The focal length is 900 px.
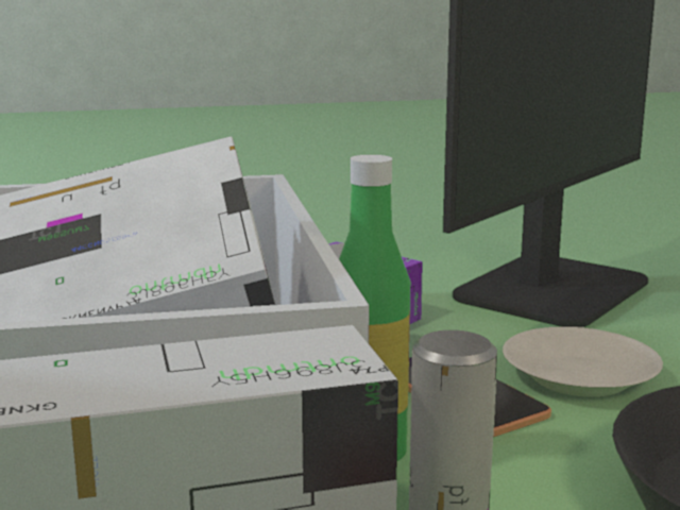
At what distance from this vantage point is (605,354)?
0.871m

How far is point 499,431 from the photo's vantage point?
28.61 inches

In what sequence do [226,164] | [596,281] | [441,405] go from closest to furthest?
[441,405], [226,164], [596,281]

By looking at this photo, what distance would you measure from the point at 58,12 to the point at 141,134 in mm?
646

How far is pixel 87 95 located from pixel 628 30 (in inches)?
78.27

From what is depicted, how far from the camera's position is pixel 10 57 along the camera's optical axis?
2.662 metres

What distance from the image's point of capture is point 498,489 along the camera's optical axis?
651 mm

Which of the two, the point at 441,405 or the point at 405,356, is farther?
the point at 405,356

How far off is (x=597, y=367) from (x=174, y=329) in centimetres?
48.7

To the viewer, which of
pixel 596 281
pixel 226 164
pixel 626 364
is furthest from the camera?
pixel 596 281

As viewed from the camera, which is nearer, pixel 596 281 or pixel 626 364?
pixel 626 364

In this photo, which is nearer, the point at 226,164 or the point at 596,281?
the point at 226,164

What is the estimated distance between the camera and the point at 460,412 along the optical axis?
0.550 meters

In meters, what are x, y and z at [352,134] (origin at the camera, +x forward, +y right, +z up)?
(2.281, 0.031, 0.306)

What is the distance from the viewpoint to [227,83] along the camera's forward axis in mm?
2838

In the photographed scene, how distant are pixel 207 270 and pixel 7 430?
25.6cm

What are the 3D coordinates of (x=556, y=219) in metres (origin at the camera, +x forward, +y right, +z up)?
(1.071, 0.258, 0.042)

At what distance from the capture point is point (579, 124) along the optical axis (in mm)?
1053

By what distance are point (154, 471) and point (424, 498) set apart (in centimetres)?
28.1

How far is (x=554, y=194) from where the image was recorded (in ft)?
3.459

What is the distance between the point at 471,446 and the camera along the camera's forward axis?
1.830ft

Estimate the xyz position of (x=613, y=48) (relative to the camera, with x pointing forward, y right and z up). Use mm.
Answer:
(1094, 333, 251)
